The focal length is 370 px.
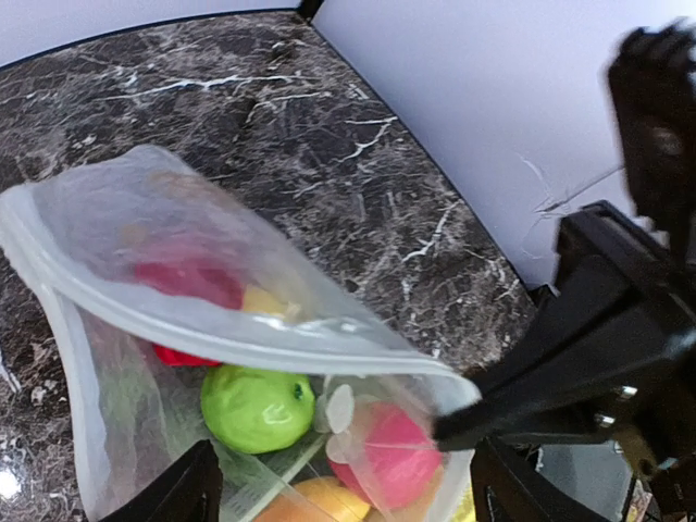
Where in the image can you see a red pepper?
(186, 281)

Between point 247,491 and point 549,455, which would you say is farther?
point 549,455

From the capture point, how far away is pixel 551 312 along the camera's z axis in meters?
0.105

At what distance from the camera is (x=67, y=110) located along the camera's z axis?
12.41 inches

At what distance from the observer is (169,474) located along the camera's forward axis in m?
0.071

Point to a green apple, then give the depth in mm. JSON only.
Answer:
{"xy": [259, 408], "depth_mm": 218}

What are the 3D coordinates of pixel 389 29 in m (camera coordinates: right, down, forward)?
(0.093, -0.421, 0.582)

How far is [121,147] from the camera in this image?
33.6cm

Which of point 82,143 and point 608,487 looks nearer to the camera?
point 82,143

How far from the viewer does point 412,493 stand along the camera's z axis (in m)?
0.209

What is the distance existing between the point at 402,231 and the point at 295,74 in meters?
0.287

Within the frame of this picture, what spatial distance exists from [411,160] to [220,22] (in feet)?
1.249

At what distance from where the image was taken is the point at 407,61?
59.6 centimetres

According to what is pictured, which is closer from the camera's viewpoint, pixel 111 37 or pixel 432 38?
pixel 111 37

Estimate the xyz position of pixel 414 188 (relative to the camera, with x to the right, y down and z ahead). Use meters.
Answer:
(0.112, -0.109, 0.537)

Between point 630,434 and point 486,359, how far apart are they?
0.390 metres

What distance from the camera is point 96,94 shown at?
340 mm

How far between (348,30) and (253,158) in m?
0.411

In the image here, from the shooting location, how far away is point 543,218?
582mm
